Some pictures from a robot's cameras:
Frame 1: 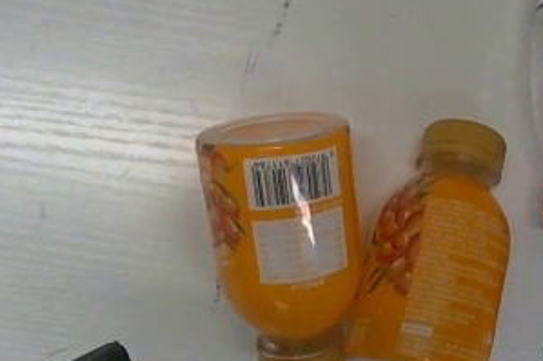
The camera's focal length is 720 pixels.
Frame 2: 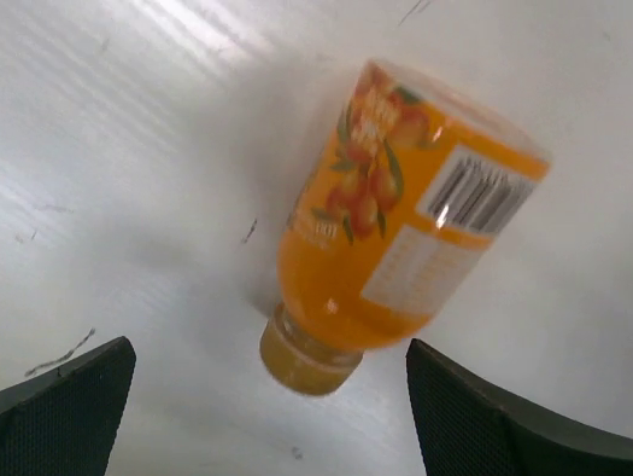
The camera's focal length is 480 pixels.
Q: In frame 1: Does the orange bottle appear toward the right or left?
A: Right.
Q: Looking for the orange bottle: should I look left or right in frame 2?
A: Right.
